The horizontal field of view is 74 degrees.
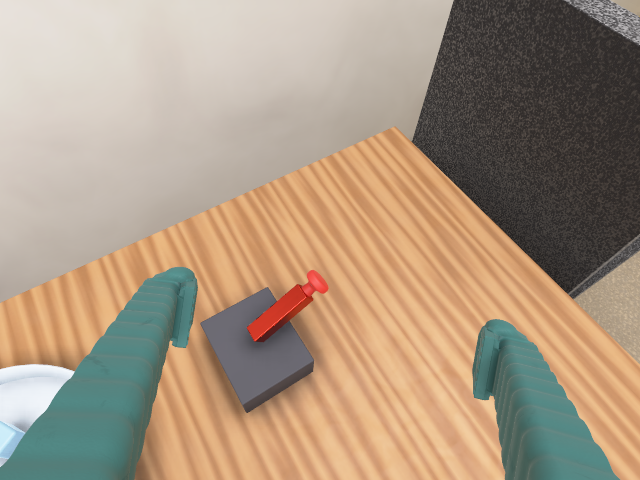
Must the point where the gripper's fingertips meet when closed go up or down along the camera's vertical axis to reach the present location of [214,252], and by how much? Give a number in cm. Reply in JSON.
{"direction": "up", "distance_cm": 4.0}

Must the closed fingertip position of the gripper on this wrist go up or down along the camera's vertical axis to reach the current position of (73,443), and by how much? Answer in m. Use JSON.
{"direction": "up", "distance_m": 0.017}

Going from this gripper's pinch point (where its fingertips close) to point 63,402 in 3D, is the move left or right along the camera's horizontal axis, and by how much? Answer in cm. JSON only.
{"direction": "left", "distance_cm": 7.3}

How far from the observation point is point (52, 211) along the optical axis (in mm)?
1115

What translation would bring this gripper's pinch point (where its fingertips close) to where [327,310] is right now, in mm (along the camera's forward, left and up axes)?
(323, -1, -42)

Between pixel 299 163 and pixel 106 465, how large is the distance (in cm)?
149.6

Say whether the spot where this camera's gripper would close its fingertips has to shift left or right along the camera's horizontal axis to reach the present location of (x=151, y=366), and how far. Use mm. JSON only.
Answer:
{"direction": "left", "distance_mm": 67}

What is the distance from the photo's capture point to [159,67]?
98.7cm

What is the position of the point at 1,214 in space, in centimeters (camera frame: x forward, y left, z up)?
(104.0, 77.4, 6.2)

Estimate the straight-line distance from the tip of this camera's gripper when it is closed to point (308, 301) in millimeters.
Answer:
213

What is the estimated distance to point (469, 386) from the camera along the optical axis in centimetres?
56.9

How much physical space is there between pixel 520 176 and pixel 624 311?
104.0 cm

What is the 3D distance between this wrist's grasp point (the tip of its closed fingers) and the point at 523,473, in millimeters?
178

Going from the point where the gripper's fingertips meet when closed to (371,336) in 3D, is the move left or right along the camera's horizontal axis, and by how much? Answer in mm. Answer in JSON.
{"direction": "right", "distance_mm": 63}

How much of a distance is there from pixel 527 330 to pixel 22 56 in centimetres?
101.3

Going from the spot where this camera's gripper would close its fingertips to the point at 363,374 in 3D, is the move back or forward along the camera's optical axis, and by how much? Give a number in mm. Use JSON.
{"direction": "forward", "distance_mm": 275}

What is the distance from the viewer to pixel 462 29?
28.97 inches

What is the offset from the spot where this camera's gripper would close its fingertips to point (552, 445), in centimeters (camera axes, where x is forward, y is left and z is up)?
(-17.2, -5.8, 0.0)

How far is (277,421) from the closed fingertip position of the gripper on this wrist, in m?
0.299

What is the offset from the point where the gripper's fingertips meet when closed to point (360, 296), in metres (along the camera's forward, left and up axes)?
(0.338, -0.050, -0.024)
